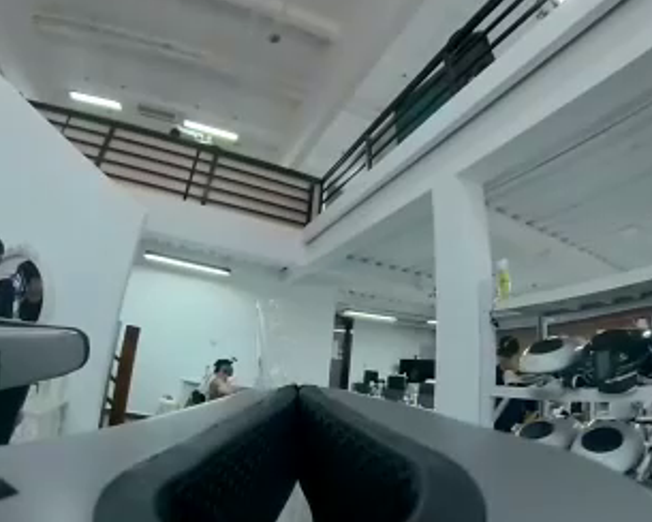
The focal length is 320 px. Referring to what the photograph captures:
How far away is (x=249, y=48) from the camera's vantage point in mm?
4740

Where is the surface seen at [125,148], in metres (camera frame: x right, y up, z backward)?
(-2.486, 1.361, -3.393)

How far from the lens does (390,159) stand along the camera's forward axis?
94.94 inches

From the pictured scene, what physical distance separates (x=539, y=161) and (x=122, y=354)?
390.3 cm

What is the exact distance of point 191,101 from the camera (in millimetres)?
5941

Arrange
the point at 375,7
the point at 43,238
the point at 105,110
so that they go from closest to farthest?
the point at 43,238
the point at 375,7
the point at 105,110

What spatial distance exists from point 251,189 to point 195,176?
0.730m

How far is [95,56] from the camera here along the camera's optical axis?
4.719 metres

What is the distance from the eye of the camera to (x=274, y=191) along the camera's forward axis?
4140 millimetres

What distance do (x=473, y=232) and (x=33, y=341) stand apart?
1948 mm

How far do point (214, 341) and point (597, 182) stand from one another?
4688 mm

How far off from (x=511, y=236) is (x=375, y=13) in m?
3.261

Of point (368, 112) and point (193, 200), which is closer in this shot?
point (193, 200)

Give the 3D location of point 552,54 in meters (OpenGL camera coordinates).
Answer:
(1.137, 0.979, -1.222)

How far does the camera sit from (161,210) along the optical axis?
330.6 centimetres

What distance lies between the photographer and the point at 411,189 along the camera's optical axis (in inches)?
88.13

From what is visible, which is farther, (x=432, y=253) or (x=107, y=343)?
(x=432, y=253)

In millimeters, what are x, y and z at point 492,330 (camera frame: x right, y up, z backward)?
(885, -378, -1620)

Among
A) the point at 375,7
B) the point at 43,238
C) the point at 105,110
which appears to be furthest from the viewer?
the point at 105,110

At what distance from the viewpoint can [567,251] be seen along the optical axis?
3287 mm

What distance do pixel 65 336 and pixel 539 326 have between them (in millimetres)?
2269

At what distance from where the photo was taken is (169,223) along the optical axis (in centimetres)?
331.7
